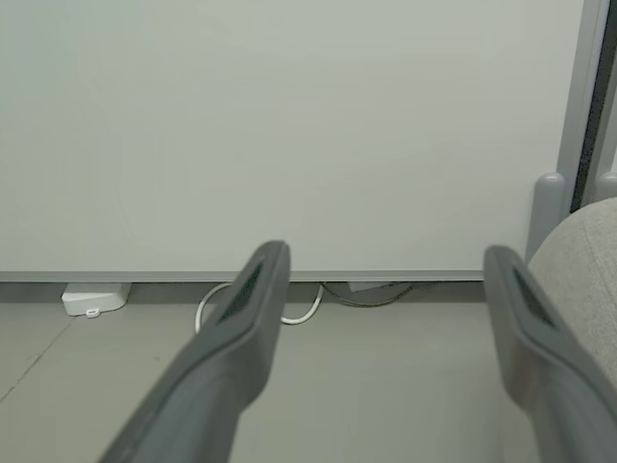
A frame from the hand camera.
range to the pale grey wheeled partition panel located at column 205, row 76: 636 millimeters.
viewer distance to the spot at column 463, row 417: 598 millimeters.
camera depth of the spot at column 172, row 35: 616 millimeters.
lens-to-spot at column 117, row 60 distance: 644 millimeters.
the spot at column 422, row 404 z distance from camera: 624 millimeters.
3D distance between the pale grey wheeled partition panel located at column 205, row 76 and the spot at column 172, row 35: 56 millimeters.
